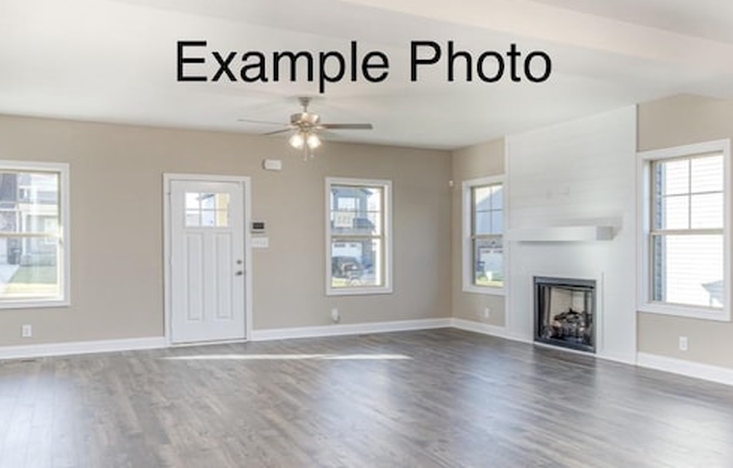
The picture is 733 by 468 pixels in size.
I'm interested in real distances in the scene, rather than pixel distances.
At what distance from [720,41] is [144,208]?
5873 millimetres

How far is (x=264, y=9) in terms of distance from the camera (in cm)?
329

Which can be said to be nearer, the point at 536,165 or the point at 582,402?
the point at 582,402

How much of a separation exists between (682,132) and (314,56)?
339 centimetres

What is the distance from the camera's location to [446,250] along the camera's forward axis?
9092mm

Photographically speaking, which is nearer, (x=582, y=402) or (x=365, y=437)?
(x=365, y=437)

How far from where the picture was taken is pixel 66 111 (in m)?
6.53

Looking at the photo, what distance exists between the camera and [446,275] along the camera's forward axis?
9077 millimetres

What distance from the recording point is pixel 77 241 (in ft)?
23.0

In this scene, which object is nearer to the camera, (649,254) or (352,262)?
(649,254)

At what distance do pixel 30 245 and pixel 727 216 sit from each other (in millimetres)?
6827

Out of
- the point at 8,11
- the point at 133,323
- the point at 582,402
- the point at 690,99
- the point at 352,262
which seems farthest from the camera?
the point at 352,262

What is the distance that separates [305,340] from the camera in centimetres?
782

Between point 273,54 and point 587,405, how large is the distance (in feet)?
11.2

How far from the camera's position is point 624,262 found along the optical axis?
244 inches

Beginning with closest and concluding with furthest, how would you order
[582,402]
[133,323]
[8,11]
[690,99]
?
[8,11], [582,402], [690,99], [133,323]

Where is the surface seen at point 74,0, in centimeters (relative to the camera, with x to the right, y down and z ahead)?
(-164, -131, 365)

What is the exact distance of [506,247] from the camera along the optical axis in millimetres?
7902

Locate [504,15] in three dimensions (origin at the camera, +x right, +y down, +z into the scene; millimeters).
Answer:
(793, -1249, 3629)

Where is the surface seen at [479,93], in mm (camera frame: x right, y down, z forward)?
(1013, -1257, 5669)

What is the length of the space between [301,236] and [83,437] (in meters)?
4.47

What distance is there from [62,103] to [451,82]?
3713mm

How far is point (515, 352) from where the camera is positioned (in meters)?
6.81
